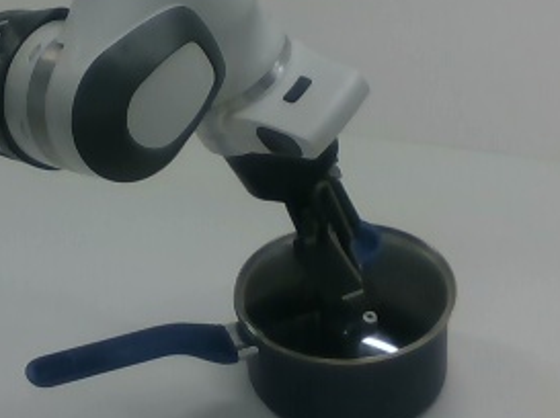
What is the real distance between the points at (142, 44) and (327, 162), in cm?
19.3
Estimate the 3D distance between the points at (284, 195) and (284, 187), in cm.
0.8
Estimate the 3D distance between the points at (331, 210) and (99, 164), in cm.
22.0
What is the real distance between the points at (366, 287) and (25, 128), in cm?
29.3
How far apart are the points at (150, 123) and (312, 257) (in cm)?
18.7
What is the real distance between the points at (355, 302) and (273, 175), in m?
0.124
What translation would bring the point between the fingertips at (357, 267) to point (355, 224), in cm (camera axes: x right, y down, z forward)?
0.4, -3.1, 2.6
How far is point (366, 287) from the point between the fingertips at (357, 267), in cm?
5.2
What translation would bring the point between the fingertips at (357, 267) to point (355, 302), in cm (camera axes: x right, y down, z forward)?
-1.2, 2.1, -5.1
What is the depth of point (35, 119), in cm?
74.6
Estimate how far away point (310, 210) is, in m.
0.861
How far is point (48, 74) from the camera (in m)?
0.737
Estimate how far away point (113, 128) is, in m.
0.717
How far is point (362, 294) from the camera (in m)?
0.888
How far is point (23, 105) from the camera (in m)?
0.753
